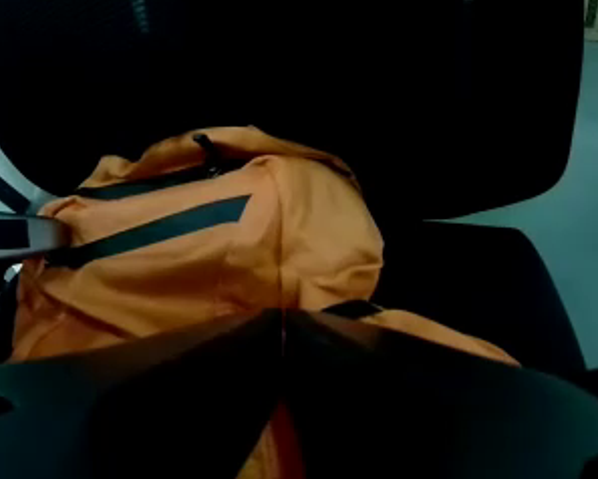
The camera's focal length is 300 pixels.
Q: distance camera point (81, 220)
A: about 18.3 cm
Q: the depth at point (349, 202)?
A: about 17.5 cm
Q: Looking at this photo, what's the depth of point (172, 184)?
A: about 18.9 cm
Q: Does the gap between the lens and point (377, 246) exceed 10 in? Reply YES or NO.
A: NO
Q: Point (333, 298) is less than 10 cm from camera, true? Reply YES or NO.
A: NO
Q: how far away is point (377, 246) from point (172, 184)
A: about 13.5 cm
